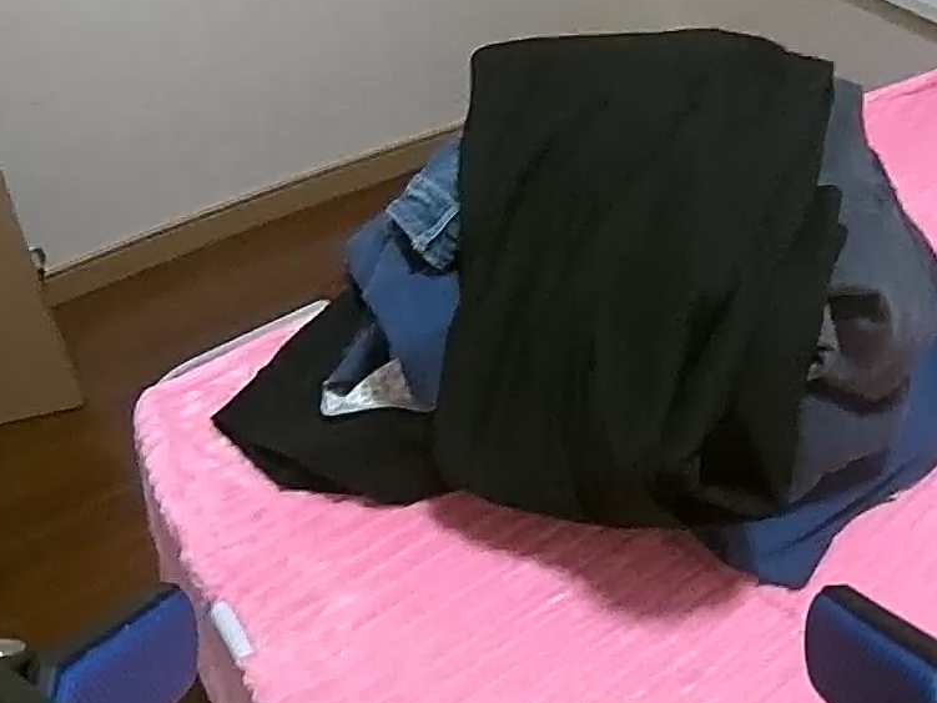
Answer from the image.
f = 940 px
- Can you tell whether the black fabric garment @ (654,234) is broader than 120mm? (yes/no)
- Yes.
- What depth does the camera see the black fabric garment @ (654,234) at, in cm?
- Roughly 56.0cm.
